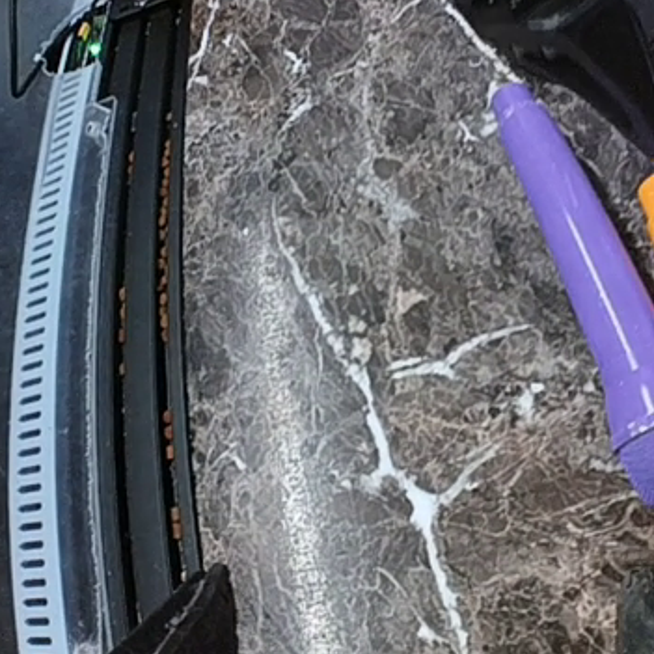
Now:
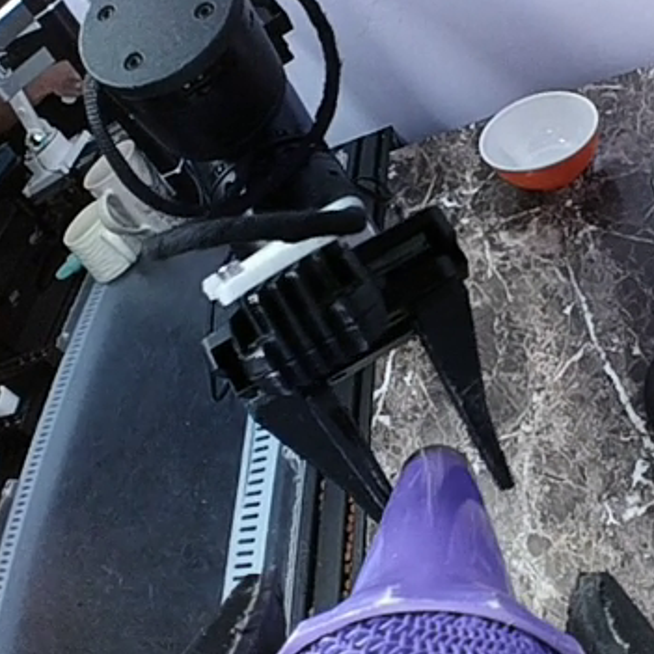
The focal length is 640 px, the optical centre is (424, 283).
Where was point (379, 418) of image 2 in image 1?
[195, 79]
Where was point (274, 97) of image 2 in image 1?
moved
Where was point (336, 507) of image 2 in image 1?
[147, 175]
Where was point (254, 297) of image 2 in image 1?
moved
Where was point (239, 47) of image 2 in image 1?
moved
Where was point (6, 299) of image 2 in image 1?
out of view
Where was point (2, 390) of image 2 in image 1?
out of view
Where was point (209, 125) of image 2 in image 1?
out of view
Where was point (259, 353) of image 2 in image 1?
moved
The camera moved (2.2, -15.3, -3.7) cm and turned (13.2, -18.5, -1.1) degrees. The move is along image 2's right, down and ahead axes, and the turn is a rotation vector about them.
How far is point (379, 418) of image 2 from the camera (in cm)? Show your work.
In image 1: (195, 79)
Lens distortion: too large to triangulate
Depth ~ 51.3 cm
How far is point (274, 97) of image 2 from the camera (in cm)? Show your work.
In image 1: it moved, so can't triangulate
Depth ~ 22.4 cm
